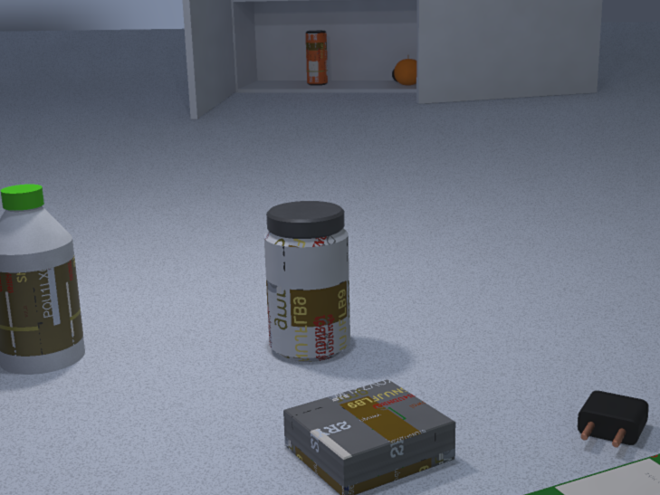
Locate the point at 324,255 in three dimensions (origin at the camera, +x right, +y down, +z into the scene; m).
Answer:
(-0.004, 0.006, 0.669)

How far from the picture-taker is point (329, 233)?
66.9 centimetres

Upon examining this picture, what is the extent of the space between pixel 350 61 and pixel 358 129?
2.336ft

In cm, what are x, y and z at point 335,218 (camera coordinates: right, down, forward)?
(0.4, -2.1, 67.1)

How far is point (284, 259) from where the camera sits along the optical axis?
67.0 centimetres

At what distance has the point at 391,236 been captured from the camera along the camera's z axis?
3.332 feet

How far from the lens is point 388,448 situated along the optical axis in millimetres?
523

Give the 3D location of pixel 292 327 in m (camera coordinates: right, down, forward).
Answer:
(-0.028, 0.060, 0.684)

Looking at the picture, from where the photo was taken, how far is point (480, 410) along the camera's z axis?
61.4cm

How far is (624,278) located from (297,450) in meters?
0.438

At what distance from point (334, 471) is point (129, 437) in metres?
0.151

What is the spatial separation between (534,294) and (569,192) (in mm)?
403

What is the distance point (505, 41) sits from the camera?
198.3cm

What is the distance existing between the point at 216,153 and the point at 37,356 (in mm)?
860

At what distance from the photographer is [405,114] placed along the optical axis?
1.856m

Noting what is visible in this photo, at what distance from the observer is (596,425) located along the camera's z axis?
0.572m

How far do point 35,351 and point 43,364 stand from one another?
0.48 inches

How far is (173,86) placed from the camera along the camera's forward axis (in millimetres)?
2424
